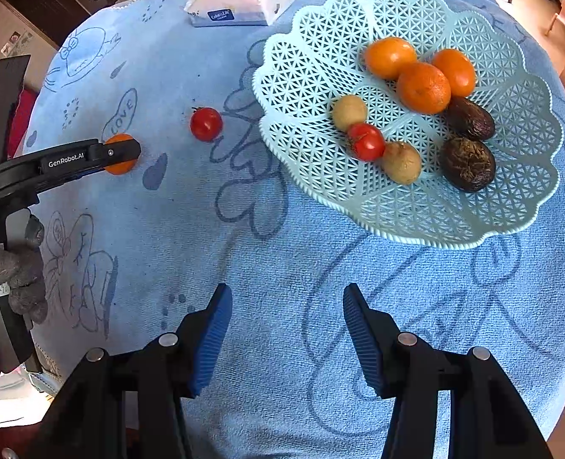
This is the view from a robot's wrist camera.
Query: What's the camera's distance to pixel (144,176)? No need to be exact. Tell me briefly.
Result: I'd estimate 23 centimetres.
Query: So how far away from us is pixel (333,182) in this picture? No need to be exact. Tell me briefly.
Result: About 15 centimetres from the camera.
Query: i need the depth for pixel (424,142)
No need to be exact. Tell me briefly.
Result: Somewhere near 16 centimetres.
